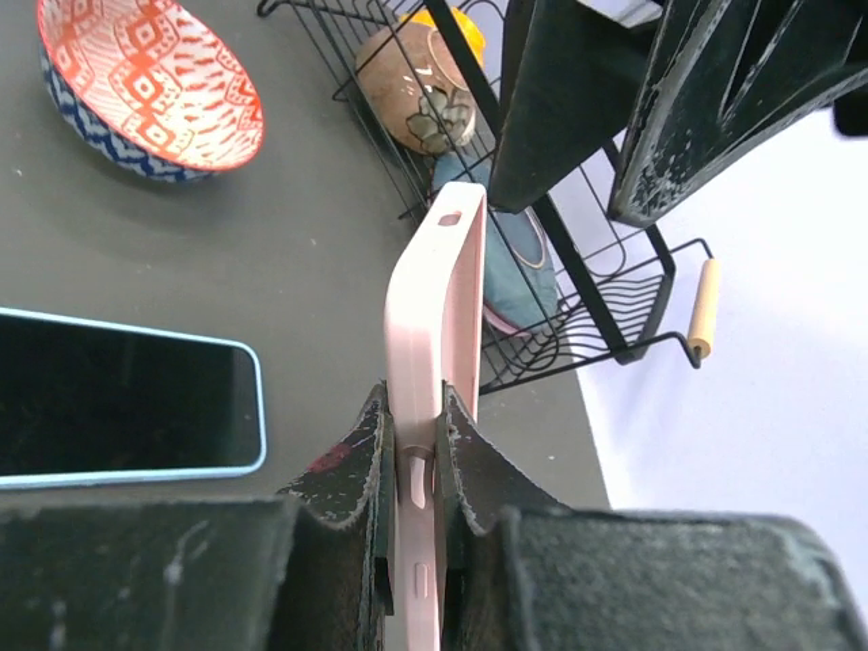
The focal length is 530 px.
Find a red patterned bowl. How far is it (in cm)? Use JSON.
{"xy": [143, 80], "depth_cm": 31.8}
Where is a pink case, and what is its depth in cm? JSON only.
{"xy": [436, 285], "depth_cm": 10.9}
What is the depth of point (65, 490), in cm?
22.5
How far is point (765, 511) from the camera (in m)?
0.552
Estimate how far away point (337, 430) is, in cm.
35.6
